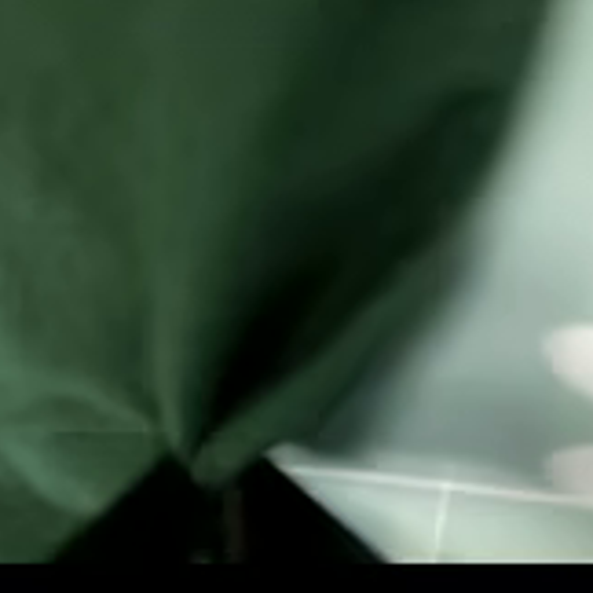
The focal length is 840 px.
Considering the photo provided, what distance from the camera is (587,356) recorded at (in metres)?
0.137

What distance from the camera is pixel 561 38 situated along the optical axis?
11.4cm

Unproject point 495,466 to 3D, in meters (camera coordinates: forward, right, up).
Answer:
(0.159, 0.036, -0.031)

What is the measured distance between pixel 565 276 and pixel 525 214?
0.011 meters

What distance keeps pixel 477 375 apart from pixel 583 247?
1.27 inches

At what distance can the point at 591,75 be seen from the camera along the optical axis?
115 mm

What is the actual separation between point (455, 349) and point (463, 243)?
0.070 ft

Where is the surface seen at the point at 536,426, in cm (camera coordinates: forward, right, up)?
(14.9, 4.1, -2.2)

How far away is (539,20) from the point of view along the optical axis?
0.114 metres

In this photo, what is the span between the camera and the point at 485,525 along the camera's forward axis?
0.168 meters

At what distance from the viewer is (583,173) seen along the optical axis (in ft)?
0.401

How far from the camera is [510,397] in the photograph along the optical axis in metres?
0.149

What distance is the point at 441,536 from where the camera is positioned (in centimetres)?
17.6

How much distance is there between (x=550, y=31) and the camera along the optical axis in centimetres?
11.4

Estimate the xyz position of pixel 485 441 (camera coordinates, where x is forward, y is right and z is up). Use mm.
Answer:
(157, 34, -26)

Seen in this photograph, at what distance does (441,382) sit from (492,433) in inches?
0.51

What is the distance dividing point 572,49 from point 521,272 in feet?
0.116
